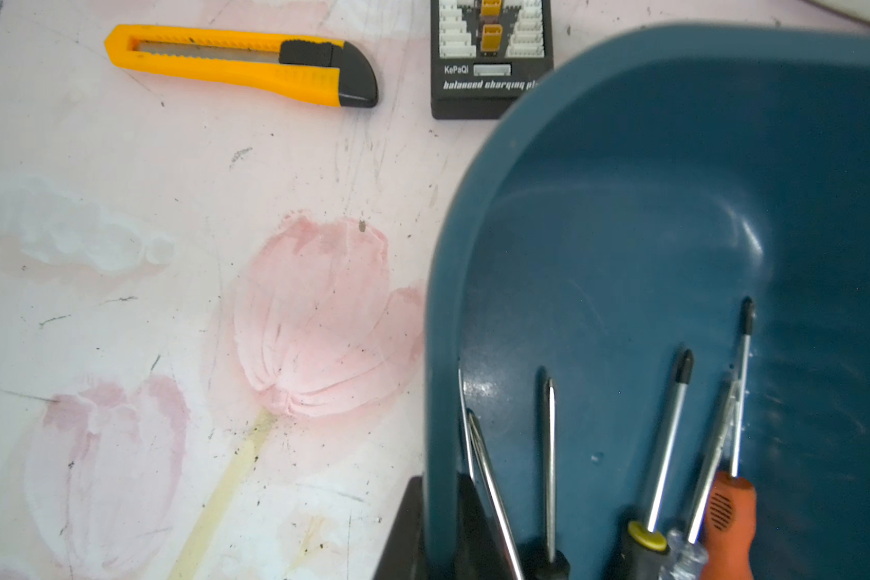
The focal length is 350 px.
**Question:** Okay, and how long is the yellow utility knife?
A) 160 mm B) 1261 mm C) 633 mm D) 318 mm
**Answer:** A

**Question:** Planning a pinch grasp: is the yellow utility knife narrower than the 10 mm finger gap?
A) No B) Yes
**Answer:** A

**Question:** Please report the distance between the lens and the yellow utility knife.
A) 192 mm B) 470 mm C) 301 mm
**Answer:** A

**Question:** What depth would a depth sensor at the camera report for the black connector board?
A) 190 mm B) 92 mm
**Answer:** A

